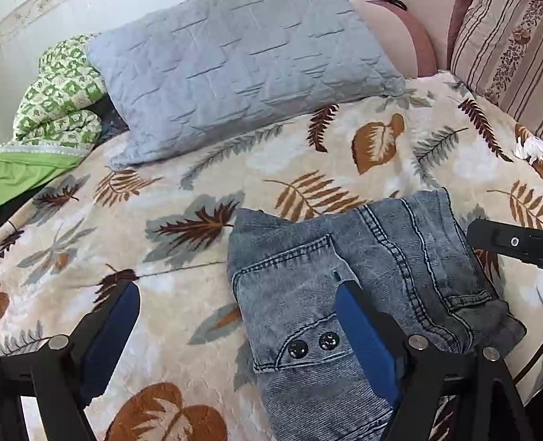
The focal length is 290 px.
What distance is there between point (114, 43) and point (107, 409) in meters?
0.69

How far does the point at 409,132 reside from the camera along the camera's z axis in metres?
0.46

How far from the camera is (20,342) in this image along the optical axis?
248mm

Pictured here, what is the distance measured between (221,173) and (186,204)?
3.29 inches

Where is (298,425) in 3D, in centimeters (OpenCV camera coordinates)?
(2.3, 13.9, 15.9)

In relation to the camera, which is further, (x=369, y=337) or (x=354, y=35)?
(x=354, y=35)

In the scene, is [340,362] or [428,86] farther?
[428,86]

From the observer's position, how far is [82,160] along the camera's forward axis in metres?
0.56

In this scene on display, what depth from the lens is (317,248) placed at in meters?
0.27

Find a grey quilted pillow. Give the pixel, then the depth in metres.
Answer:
[236, 58], 0.504 metres

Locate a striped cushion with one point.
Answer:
(531,53)

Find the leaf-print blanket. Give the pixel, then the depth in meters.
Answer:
[152, 212], 0.417 meters

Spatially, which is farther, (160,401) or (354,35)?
(354,35)

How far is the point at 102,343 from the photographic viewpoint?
0.07 meters

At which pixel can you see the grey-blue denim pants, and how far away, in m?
[382, 279], 0.215 m

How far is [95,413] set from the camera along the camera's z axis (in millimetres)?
195

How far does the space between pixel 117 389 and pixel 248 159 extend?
398mm

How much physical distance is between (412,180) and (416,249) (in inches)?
5.38

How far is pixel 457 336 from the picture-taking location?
0.17 metres

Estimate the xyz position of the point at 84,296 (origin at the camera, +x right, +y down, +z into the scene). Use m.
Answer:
(-0.237, 0.102, 0.304)

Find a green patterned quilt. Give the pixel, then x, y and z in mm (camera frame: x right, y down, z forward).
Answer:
[49,128], at (-520, -216, 502)

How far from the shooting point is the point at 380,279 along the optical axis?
0.21 meters
